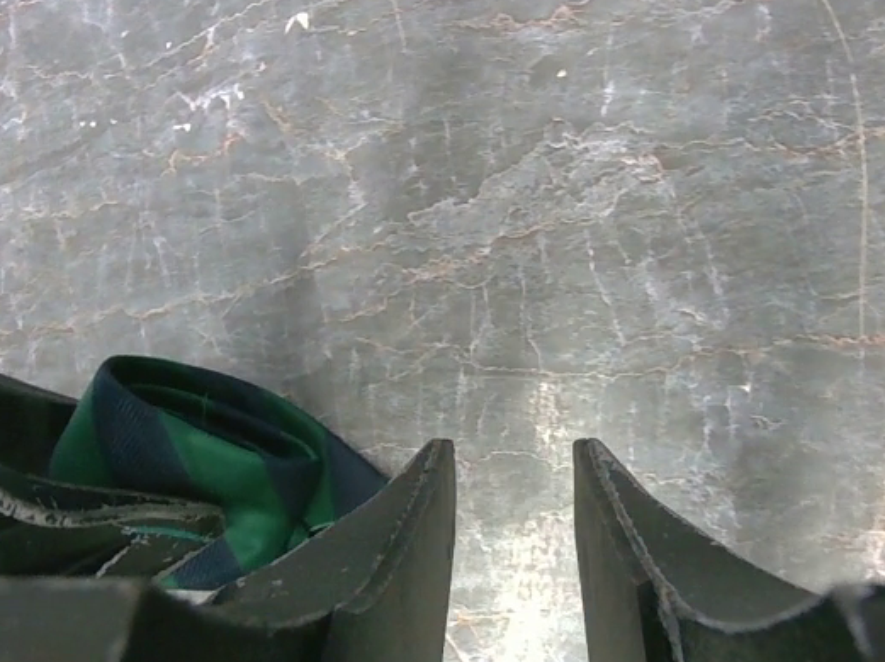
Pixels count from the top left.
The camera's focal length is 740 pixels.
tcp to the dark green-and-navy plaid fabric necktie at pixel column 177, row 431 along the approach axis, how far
The dark green-and-navy plaid fabric necktie at pixel column 177, row 431: 2.1in.
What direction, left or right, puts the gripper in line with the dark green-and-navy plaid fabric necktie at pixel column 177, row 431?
Left, no doubt.
